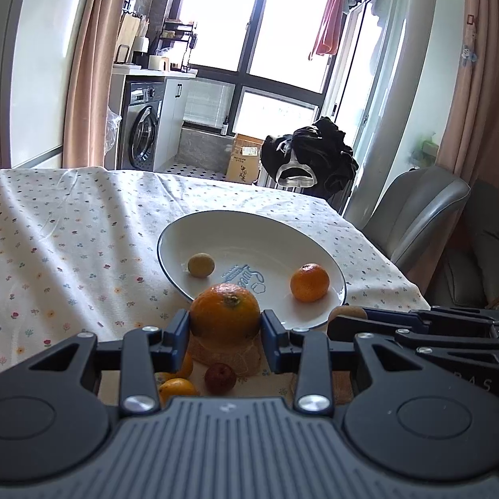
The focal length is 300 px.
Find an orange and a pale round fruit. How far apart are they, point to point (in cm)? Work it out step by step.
Orange: pixel (310, 281), depth ~ 30.7 cm
Pale round fruit: pixel (200, 264), depth ~ 31.4 cm
Difference across the image ~ 11.9 cm
Depth difference = 31.4 - 30.7 = 0.7 cm
Straight-line distance = sqrt(difference across the image**2 + depth difference**2) = sqrt(11.9**2 + 0.7**2) = 11.9 cm
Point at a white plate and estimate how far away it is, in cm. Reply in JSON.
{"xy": [257, 252], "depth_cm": 38.3}
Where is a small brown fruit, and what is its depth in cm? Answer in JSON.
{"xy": [220, 377], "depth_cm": 21.0}
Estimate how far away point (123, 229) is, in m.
0.365
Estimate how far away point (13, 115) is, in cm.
72.4
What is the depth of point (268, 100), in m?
2.656
